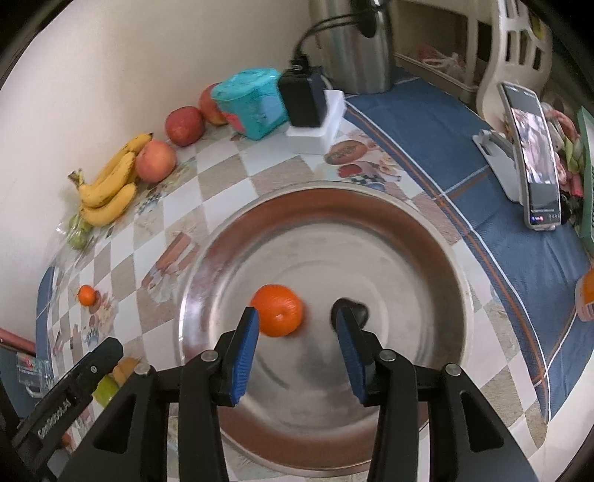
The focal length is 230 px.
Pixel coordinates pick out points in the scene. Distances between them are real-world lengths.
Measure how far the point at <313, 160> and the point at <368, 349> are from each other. ~225 millimetres
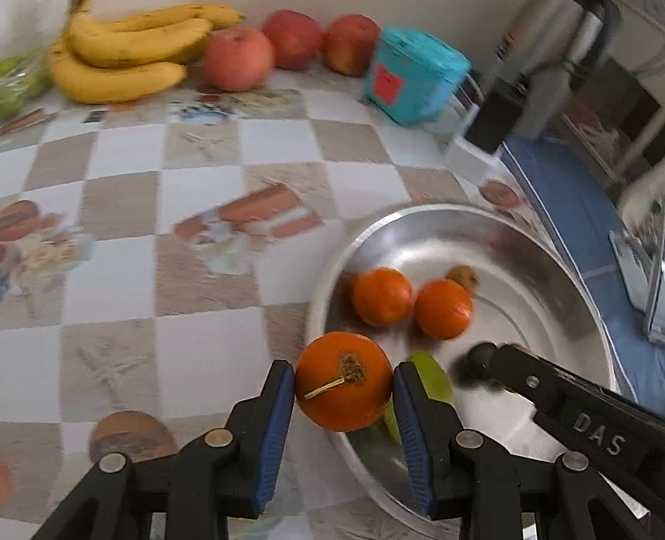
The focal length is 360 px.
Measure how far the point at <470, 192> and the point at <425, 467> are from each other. ~304 millimetres
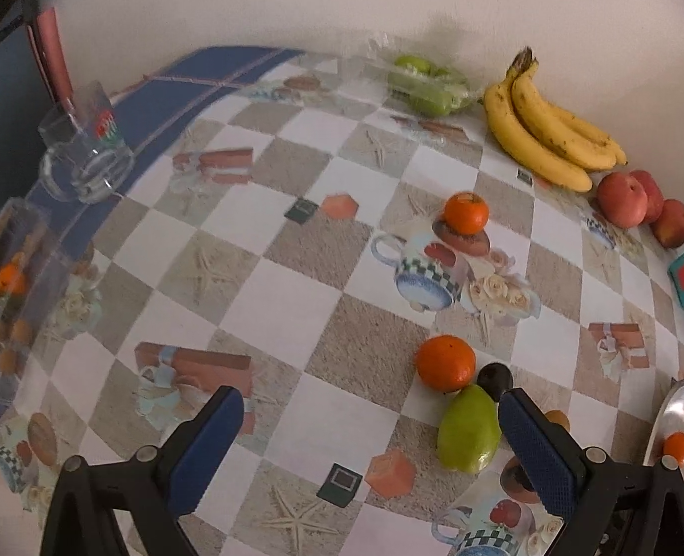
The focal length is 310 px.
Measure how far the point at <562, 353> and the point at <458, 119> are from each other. ~303 millimetres
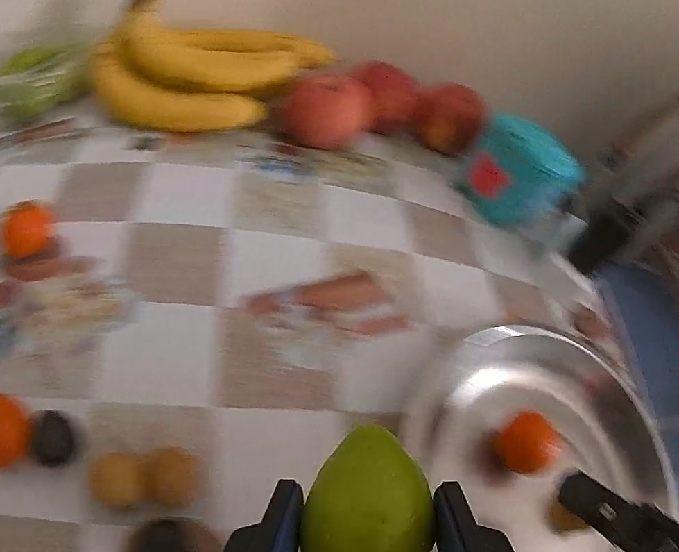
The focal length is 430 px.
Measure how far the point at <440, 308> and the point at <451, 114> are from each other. ~229 millimetres
